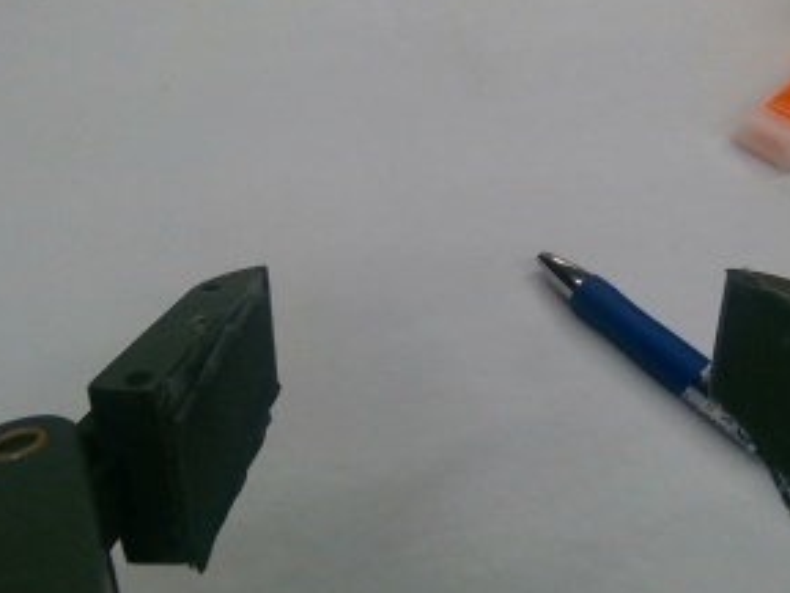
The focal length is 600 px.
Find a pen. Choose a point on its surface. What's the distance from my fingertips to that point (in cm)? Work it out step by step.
Where the fingertips would meet: at (486, 304), depth ~ 11.2 cm
Pen: at (678, 366), depth ~ 15.3 cm
Ahead = object depth - fingertip depth = 15.3 - 11.2 = 4.1 cm
Right of the fingertips ~ 5.3 cm
Down from the fingertips ~ 1.7 cm
Total distance = sqrt(ahead**2 + right**2 + down**2) = sqrt(4.1**2 + 5.3**2 + 1.7**2) = 6.9 cm
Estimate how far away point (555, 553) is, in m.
0.13
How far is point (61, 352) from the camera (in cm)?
15.4
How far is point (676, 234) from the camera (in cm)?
19.5
